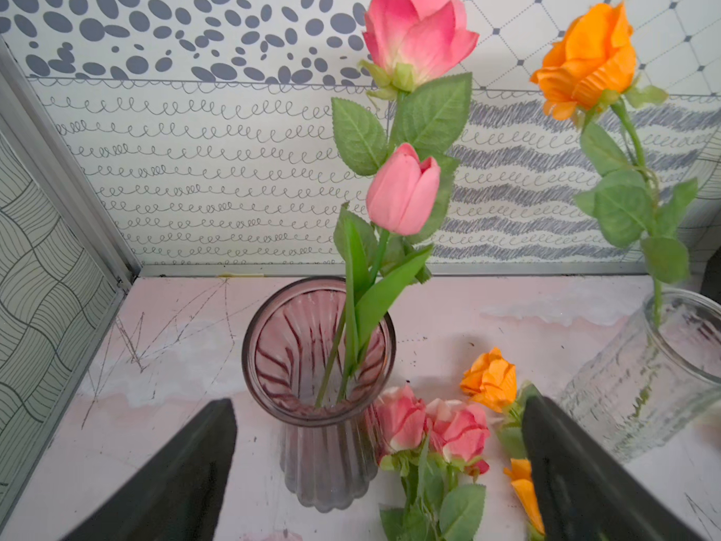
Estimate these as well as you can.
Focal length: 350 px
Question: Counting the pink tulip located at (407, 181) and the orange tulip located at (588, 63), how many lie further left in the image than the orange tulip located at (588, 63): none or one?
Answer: one

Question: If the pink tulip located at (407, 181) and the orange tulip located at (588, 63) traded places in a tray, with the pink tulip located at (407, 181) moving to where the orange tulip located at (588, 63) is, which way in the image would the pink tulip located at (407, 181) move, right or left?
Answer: right

